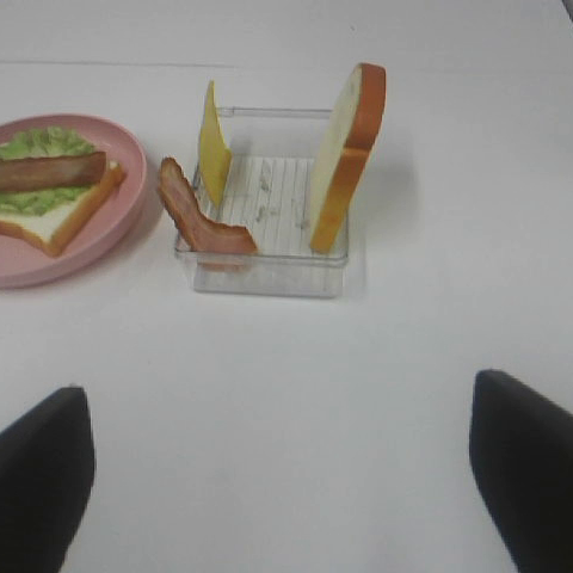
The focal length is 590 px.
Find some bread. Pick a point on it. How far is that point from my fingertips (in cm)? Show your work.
Where the fingertips would meet: at (272, 419), depth ≈ 12.0 cm
Bread: at (358, 110), depth ≈ 41.7 cm
Forward = object depth − fingertip depth = 41.7 − 12.0 = 29.7 cm
Right of the fingertips ≈ 6.0 cm
Down from the fingertips ≈ -13.9 cm
Distance = √(forward² + right² + down²) = √(29.7² + 6.0² + (-13.9)²) = 33.3 cm
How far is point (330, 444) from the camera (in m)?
0.395
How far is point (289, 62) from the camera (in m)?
0.704
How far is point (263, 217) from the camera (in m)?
0.537
